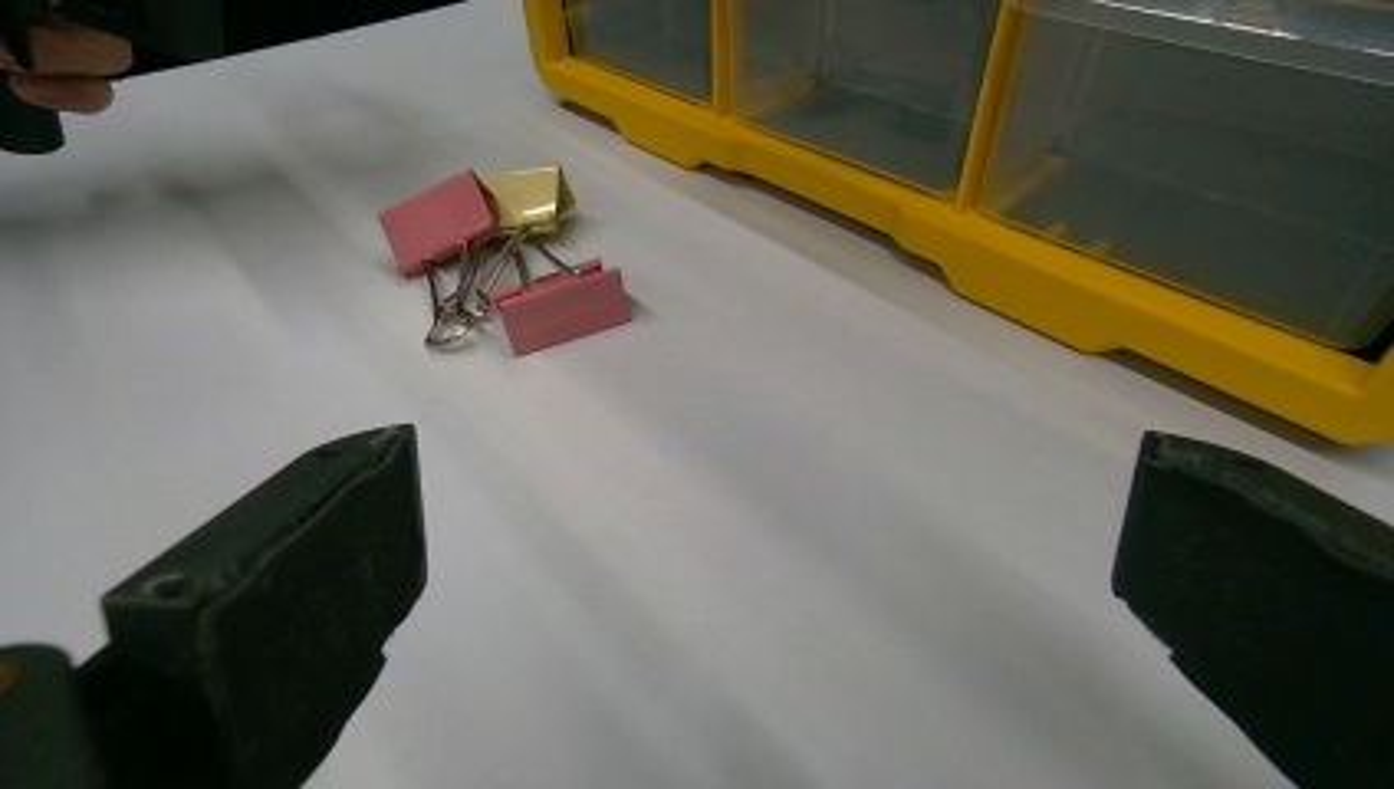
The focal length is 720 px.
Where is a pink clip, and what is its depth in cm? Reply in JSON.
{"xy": [438, 221], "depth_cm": 27.1}
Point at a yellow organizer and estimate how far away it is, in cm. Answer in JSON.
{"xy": [1126, 156], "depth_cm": 20.2}
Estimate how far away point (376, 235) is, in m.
0.306
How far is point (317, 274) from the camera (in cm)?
28.6
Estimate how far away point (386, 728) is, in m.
0.153
